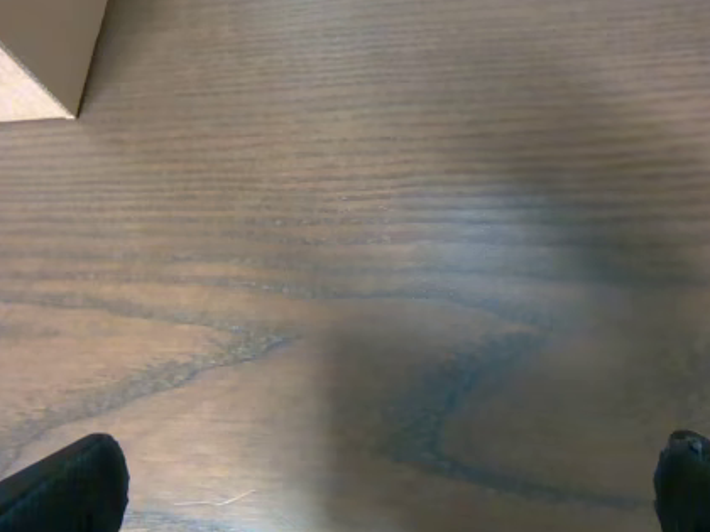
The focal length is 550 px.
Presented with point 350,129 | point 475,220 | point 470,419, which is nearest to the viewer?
point 470,419

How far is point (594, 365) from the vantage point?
0.169 m

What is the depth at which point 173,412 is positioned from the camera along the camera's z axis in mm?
184

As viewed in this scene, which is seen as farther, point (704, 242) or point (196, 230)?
point (196, 230)

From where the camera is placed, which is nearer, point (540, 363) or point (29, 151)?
point (540, 363)

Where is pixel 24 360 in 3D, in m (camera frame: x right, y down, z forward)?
(-0.117, 0.034, 0.199)

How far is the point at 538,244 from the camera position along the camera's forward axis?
187 millimetres

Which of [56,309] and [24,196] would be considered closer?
[56,309]

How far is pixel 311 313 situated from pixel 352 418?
0.126 ft

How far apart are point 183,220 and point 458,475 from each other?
5.30 inches

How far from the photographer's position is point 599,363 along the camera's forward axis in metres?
0.169

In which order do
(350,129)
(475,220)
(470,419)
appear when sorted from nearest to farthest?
(470,419) < (475,220) < (350,129)

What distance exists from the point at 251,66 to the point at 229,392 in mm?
137

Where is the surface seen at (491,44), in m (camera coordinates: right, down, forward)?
(0.056, -0.091, 0.223)

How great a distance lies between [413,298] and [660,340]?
0.264 ft

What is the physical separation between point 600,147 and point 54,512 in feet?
0.639

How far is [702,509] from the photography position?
7.7 centimetres

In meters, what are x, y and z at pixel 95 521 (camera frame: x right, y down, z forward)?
(-0.042, 0.041, 0.090)

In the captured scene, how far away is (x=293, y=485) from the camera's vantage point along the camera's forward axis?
169mm

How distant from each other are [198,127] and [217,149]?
1.5 cm

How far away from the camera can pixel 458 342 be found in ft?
0.585

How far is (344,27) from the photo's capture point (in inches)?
9.35

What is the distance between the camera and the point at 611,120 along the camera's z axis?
0.201 meters
